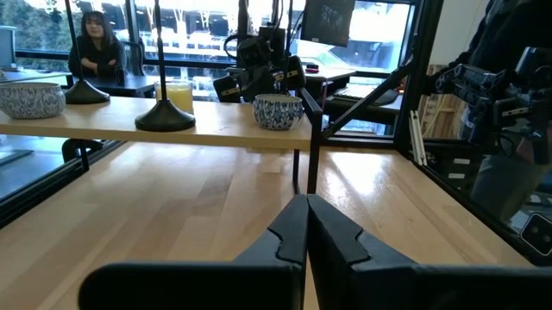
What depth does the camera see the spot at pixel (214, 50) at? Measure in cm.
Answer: 337.1 centimetres, roughly.
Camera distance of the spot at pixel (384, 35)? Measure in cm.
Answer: Around 338.8 centimetres.
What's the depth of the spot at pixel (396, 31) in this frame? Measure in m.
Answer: The camera is 3.362 metres from the spot at pixel (396, 31).
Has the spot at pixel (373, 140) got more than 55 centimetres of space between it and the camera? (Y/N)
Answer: Y
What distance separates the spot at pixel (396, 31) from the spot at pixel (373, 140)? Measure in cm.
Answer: ~319.9 centimetres
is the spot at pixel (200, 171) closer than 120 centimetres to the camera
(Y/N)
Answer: Y
